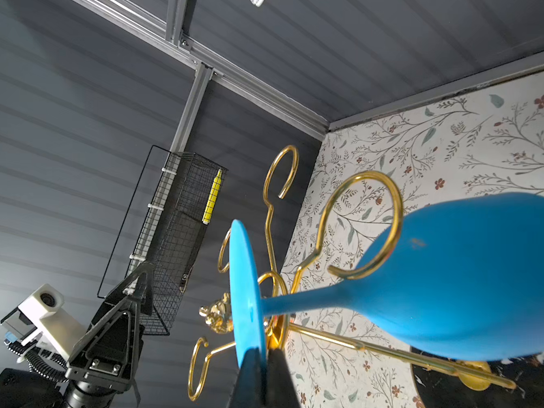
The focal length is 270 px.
Distance of the surface at (302,122) from the lens? In cm, please.
Answer:
The z-distance from the camera to the surface at (302,122) is 82.6 centimetres.
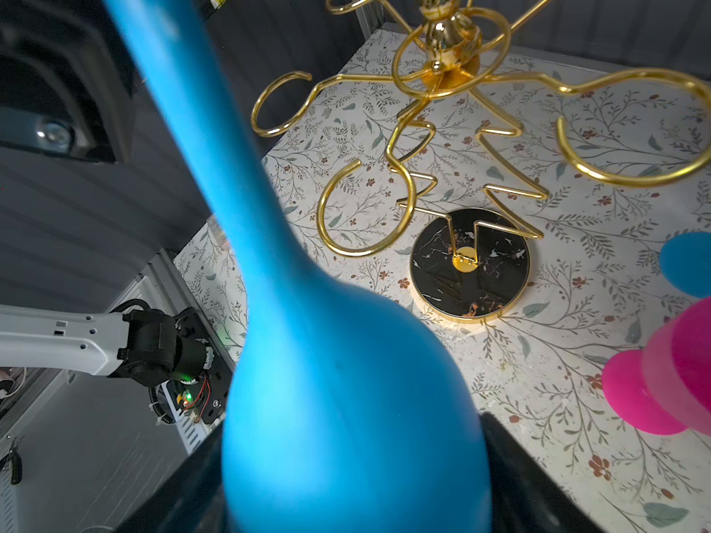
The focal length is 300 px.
Distance of the surface at (666,517) from the lens? In cm, please.
Answer:
The z-distance from the camera to the surface at (666,517) is 26.6 centimetres.
